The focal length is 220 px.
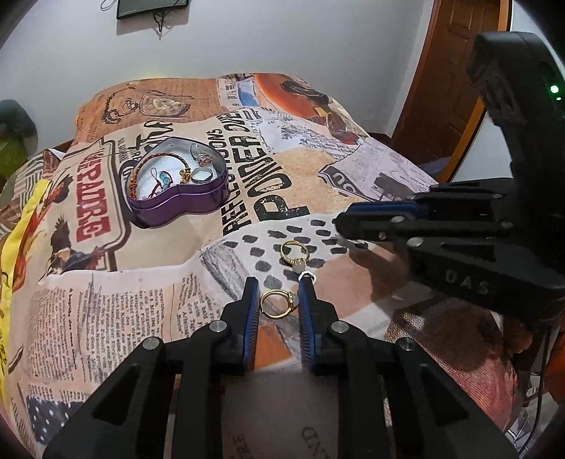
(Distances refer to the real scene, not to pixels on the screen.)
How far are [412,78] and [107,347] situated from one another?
2388 mm

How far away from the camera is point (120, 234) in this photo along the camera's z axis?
0.164 meters

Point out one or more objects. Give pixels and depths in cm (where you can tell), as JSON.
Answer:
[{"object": "pale stone", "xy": [295, 253], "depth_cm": 14.6}, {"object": "blue-beaded charm", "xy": [164, 177], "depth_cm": 18.9}, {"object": "newspaper-print bedspread", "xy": [108, 313], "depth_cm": 10.9}, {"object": "purple heart-shaped metal tin", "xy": [178, 197], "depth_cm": 18.0}, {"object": "red beaded bracelet", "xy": [141, 172]}, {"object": "gold ring", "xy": [278, 303]}]

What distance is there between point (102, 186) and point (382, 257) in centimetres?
28.9

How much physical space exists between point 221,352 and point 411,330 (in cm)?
9.8

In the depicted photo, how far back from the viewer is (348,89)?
1480 millimetres

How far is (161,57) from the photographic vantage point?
2.706 feet

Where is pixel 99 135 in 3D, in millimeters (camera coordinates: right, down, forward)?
(-363, -186, 300)

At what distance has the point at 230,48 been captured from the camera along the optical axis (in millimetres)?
959

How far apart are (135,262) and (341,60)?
1.777 meters

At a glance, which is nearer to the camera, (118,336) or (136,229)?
(118,336)

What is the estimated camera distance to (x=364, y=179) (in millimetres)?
268

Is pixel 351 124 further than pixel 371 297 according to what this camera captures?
Yes

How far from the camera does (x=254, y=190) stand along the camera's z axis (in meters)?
0.196

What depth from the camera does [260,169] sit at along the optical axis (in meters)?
0.234

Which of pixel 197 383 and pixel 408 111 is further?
pixel 408 111

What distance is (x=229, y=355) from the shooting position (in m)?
0.068

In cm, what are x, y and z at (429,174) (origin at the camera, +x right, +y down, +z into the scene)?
(105.9, -39.7, 132.2)
